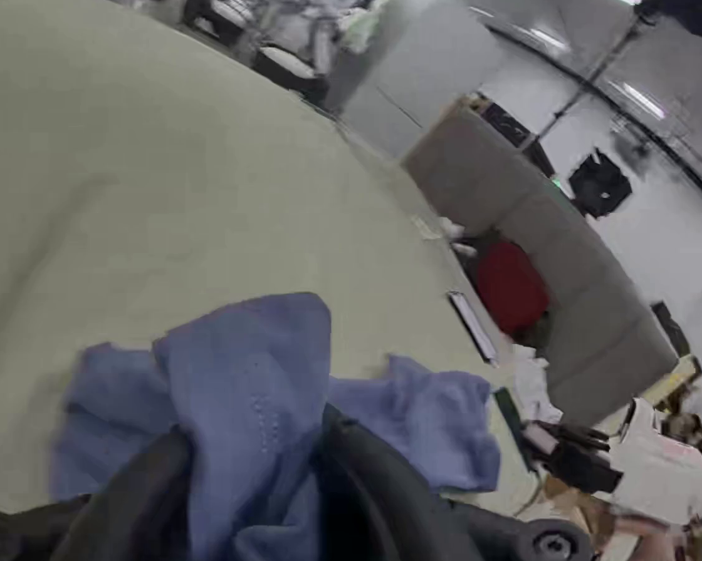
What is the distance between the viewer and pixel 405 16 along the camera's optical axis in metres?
2.76

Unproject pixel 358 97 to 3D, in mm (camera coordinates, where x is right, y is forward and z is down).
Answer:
(126, 3034, -1673)

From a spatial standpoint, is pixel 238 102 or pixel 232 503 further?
pixel 238 102

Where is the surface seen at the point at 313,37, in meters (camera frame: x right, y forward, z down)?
(-0.226, 2.555, -2.053)

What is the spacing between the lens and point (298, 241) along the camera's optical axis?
438mm

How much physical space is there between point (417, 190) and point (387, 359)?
3.011 ft

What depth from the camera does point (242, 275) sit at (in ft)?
1.06

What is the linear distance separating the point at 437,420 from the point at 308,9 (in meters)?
3.31

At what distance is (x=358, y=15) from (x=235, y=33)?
49.30 inches

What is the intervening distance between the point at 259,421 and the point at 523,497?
1.927 ft

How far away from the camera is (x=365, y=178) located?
34.02 inches

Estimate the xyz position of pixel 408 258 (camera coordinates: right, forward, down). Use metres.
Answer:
(0.114, 0.706, -0.043)

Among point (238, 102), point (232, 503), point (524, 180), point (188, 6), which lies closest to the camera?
point (232, 503)

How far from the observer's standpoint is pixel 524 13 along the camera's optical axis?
584.7 cm

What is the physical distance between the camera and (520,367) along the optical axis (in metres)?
0.79

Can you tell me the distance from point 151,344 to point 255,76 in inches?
35.09

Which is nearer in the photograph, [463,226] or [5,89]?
[5,89]

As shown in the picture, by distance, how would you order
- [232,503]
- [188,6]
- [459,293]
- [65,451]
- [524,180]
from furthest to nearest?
1. [188,6]
2. [524,180]
3. [459,293]
4. [65,451]
5. [232,503]

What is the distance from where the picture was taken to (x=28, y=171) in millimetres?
195

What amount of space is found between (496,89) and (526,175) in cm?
712.7

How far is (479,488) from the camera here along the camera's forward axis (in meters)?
0.35

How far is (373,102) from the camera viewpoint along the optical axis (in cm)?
309.1

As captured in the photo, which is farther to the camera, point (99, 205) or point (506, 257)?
point (506, 257)
